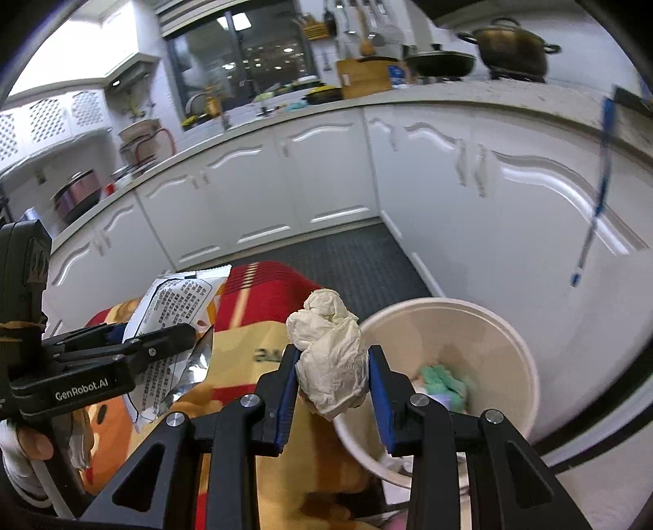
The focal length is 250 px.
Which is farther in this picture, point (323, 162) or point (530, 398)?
point (323, 162)

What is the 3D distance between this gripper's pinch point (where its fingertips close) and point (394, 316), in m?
0.249

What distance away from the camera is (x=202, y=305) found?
15.7 cm

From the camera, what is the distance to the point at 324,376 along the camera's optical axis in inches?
3.83

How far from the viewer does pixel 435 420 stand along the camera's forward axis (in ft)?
0.214

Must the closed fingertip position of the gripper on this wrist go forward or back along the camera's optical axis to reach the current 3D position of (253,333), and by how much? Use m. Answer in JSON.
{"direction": "forward", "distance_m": 0.156}

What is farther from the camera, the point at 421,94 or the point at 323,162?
the point at 323,162

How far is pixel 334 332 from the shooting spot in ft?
0.362

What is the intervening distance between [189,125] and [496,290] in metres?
2.074

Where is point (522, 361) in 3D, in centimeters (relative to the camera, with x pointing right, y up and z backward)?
(25.6, -9.4, -24.8)

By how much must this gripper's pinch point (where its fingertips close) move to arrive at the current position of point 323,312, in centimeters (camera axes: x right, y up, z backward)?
(-0.3, 2.5, 0.4)

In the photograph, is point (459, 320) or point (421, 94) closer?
point (459, 320)

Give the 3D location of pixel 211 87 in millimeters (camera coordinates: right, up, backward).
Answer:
(-886, 1533, -1291)

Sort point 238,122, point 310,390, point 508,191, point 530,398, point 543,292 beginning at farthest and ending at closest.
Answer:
point 238,122
point 508,191
point 543,292
point 530,398
point 310,390

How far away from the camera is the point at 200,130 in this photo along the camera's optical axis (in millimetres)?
1397

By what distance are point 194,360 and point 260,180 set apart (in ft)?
4.196

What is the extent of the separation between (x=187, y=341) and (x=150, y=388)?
0.044 metres

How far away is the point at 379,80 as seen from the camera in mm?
1060

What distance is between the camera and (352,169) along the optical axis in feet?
4.097

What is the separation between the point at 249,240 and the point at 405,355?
4.177 ft

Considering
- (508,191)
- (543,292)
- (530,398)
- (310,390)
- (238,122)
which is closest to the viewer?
(310,390)

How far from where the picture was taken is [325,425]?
0.870ft

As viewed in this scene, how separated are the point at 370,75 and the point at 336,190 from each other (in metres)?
0.775

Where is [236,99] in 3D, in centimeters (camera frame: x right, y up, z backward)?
(-68.6, 142.4, -138.9)

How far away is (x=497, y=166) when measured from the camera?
0.335 meters

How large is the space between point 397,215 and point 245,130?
861 millimetres

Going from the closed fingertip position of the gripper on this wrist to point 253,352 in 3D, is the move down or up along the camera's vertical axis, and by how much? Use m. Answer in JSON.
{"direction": "down", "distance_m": 0.033}
